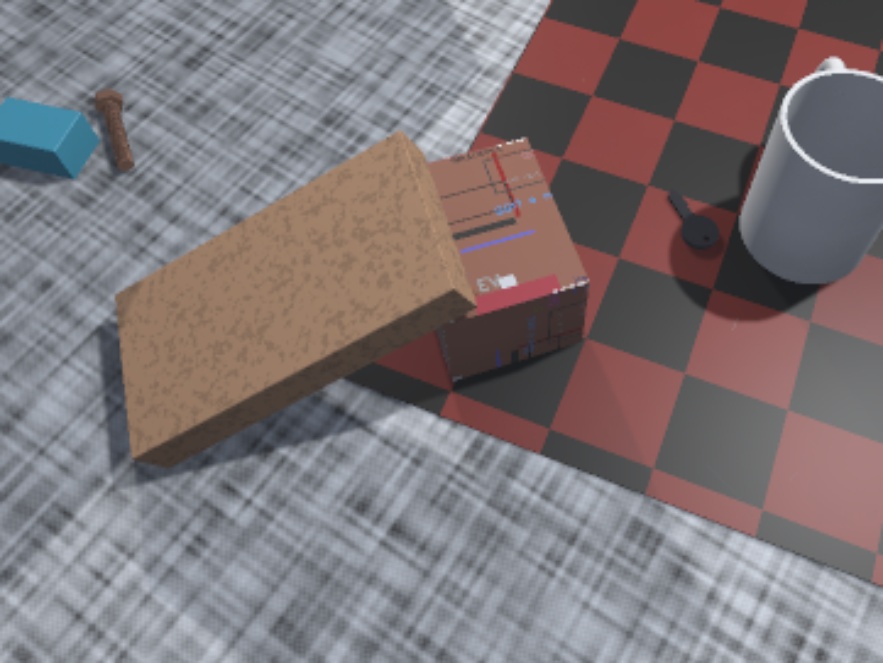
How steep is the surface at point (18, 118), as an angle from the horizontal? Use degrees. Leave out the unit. 0
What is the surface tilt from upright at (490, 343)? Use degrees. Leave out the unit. 0
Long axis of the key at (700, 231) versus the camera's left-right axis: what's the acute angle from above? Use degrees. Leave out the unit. 51
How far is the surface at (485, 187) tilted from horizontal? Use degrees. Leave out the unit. 0
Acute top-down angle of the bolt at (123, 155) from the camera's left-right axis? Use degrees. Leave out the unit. 68
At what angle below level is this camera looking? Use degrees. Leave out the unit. 63
